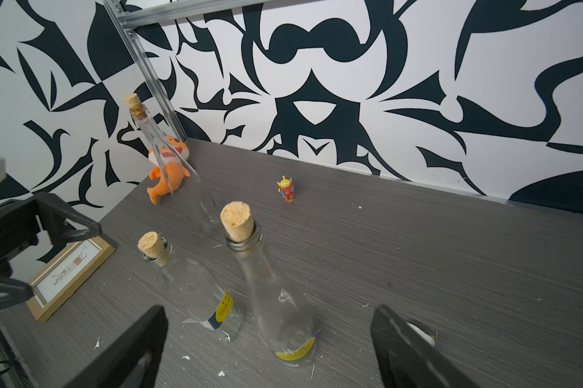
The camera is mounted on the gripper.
Determine the left-right offset of the round bottle at (276, 296) from the fingertips. Answer in centimeters.
0.2 cm to the right
If we only count the gripper's forward direction, how far is the round bottle at (276, 296) from the fingertips (centimeters)?
9.1 cm
Where's the yellow label remnant at (295, 353) relative to the claw, left or right?
right
